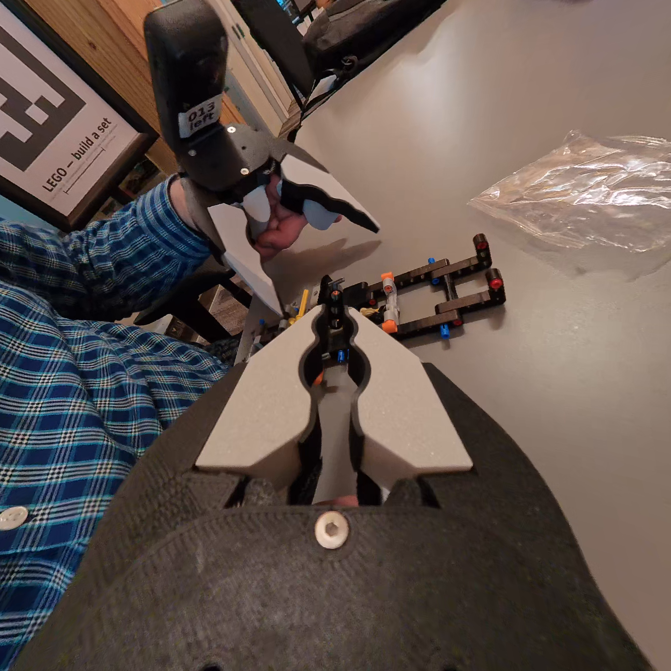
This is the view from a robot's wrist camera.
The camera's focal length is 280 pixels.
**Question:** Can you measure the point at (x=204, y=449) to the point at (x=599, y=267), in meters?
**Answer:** 0.202 m

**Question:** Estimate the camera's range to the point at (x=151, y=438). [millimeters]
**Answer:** 198 mm

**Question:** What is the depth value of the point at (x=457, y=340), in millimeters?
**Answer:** 171 mm

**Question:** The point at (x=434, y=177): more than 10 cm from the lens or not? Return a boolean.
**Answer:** true

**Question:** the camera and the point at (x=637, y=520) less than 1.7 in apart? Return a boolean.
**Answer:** false

